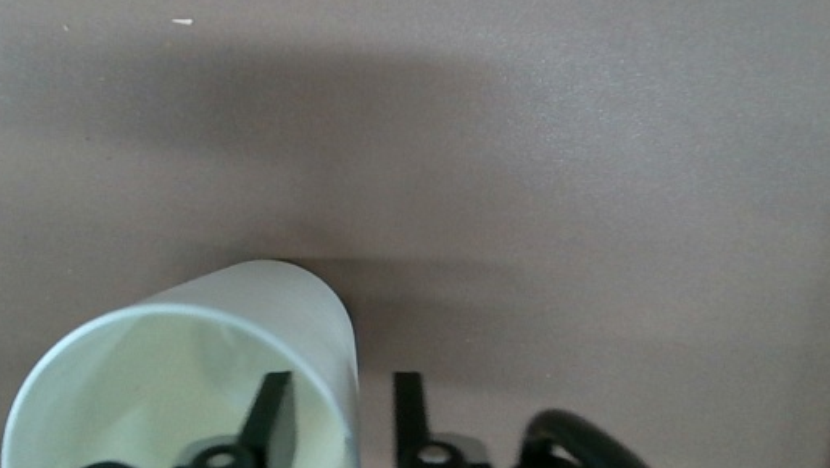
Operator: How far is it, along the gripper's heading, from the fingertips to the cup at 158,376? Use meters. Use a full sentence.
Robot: The cup at 158,376 lies ahead of the gripper tips, along the gripper axis, by 0.025 meters.
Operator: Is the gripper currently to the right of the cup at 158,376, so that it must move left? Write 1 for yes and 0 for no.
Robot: 1
